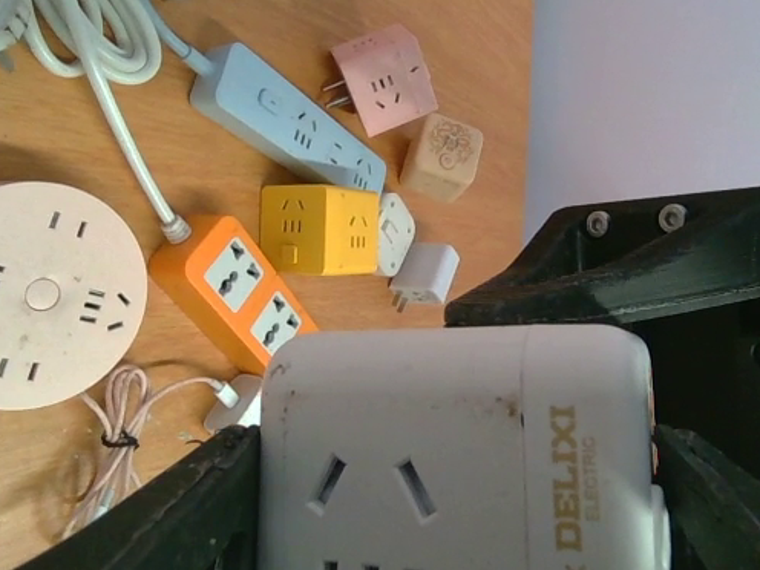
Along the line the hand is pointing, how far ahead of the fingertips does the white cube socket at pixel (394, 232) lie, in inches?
~16.2 inches
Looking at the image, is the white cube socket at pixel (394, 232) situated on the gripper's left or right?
left
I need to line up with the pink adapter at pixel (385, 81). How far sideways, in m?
left: 0.056 metres
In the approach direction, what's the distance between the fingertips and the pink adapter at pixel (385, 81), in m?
~0.372 metres
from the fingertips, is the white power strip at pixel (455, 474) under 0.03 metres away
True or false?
true
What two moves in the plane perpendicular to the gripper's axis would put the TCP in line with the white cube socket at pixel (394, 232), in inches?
left: 2.3 inches and down: 5.8 inches
